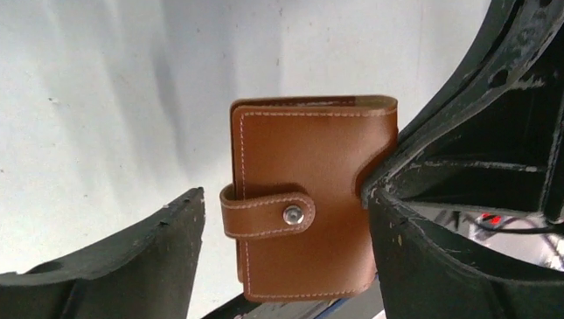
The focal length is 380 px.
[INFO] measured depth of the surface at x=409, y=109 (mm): 317
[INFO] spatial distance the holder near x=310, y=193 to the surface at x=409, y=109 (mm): 180
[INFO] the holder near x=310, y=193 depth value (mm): 176
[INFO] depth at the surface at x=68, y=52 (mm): 162
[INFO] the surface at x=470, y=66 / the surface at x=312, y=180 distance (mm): 90
